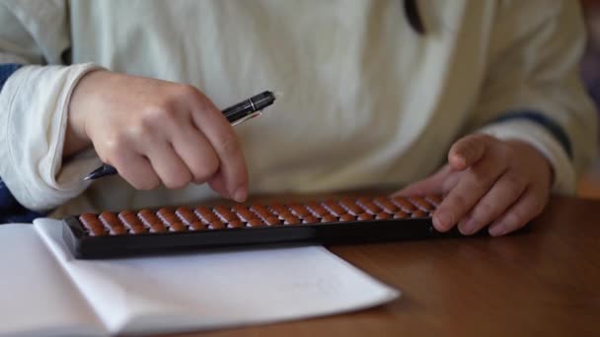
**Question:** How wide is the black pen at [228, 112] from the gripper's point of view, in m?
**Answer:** 0.011 m

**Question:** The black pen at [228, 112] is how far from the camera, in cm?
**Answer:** 70.2 cm

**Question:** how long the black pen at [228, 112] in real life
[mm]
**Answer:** 137 mm

